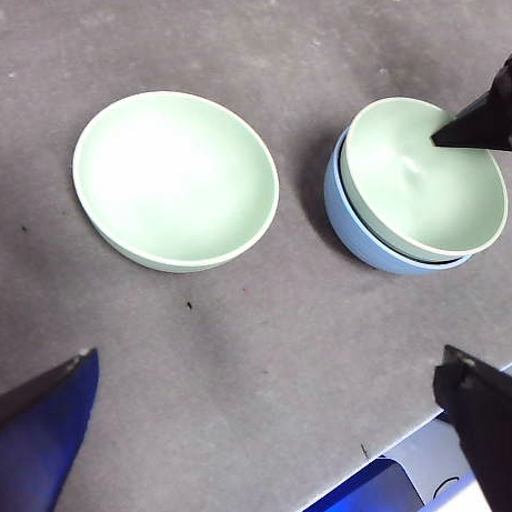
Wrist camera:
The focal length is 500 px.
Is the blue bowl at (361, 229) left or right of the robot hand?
My answer: right.
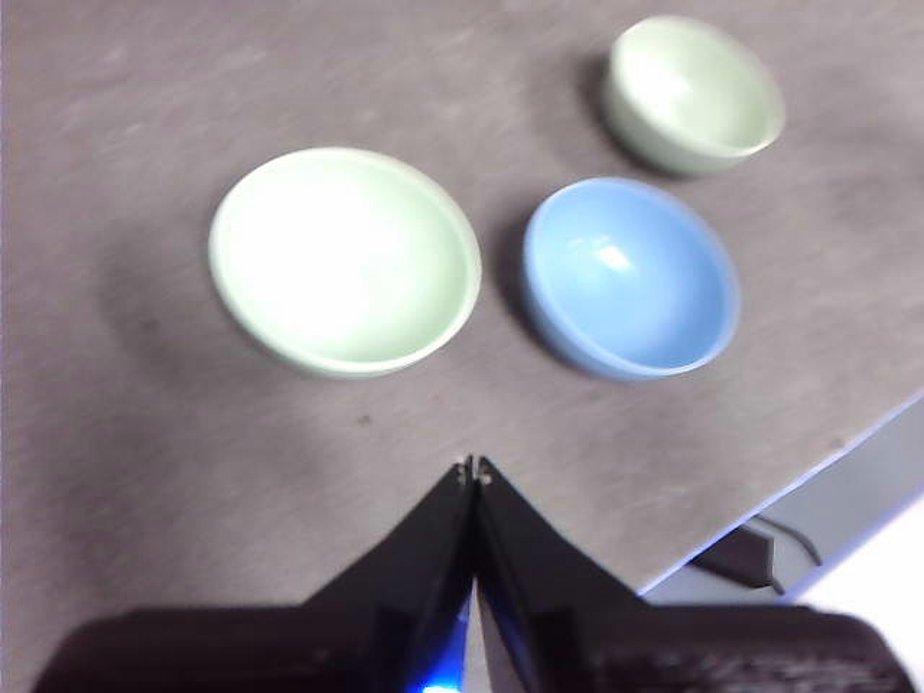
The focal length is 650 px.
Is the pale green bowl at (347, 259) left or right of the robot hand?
My answer: left.
